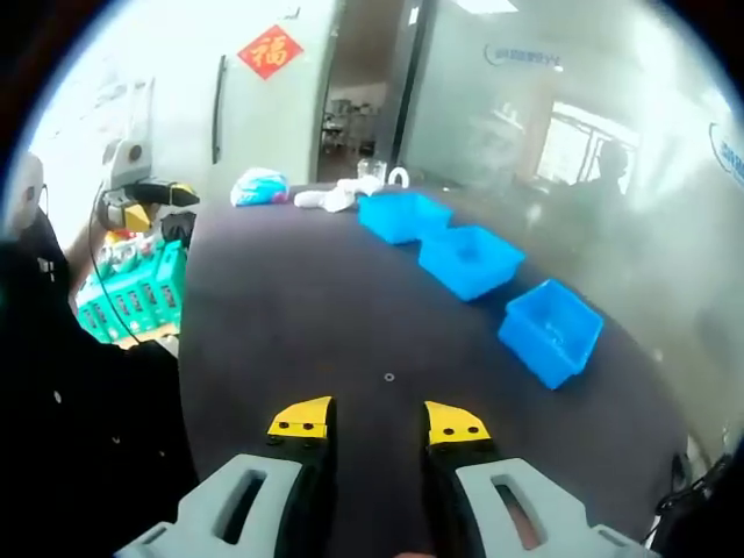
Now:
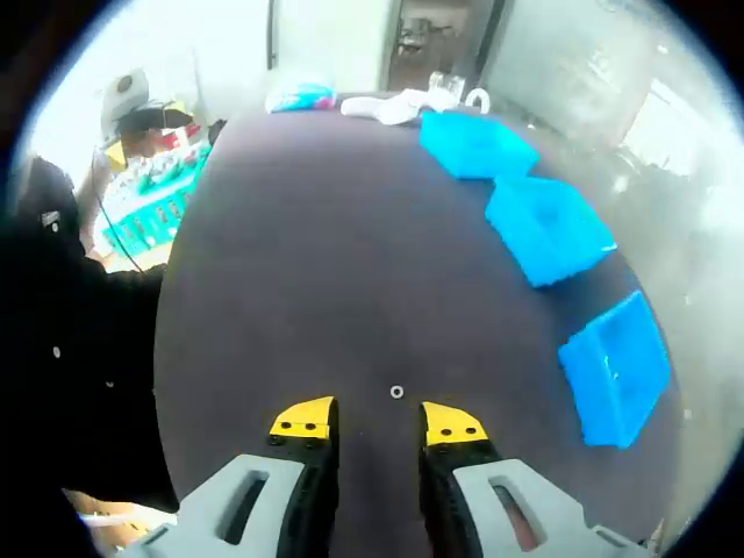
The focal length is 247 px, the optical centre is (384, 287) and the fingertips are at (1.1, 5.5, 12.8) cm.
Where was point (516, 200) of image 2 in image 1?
[440, 247]
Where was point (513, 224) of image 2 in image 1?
[440, 264]
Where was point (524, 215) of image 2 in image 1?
[448, 255]
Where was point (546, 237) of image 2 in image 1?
[467, 266]
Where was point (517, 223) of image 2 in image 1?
[443, 262]
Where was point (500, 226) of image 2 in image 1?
[431, 268]
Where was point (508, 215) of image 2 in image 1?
[435, 259]
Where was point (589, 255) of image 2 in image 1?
[503, 268]
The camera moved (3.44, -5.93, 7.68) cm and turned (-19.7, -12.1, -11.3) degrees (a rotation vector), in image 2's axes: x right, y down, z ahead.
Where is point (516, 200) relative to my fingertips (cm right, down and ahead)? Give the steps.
In image 1: (440, 247)
Lens distortion: too large to triangulate
Depth by eye ≈ 20.9 cm
Right of the camera ≈ 13.1 cm
Down from the camera ≈ -8.6 cm
Offset = (right, down, depth) − fingertips = (13.1, -8.6, 20.9) − (1.1, 5.5, 12.8) = (12.0, -14.1, 8.1) cm
Between the fingers? no
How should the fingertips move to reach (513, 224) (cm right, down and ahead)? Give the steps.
In image 1: (440, 264)
Lens distortion: too large to triangulate
Depth by eye ≈ 22.5 cm
Right of the camera ≈ 13.3 cm
Down from the camera ≈ -6.5 cm
Offset = (right, down, depth) − fingertips = (13.3, -6.5, 22.5) − (1.1, 5.5, 12.8) = (12.2, -12.0, 9.7) cm
Between the fingers? no
